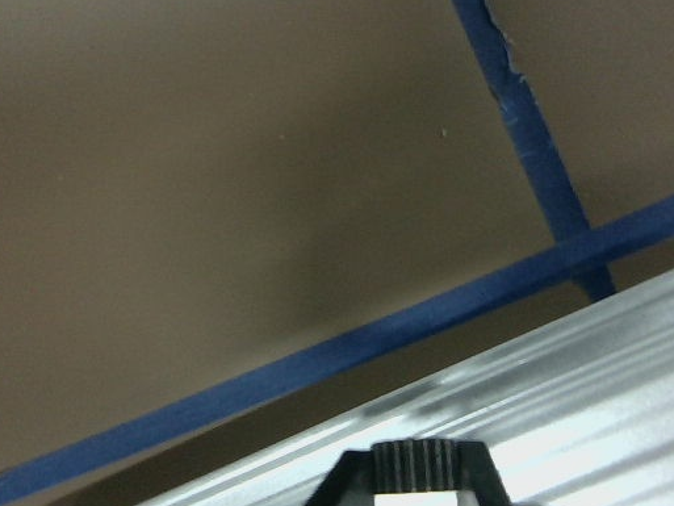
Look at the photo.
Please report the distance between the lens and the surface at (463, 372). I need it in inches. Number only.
6.6
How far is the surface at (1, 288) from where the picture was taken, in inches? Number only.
7.8
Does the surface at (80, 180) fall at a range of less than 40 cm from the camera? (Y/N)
Y
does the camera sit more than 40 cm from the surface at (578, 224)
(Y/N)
N
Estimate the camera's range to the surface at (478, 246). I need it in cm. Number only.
17.1
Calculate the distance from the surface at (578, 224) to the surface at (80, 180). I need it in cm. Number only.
14.9
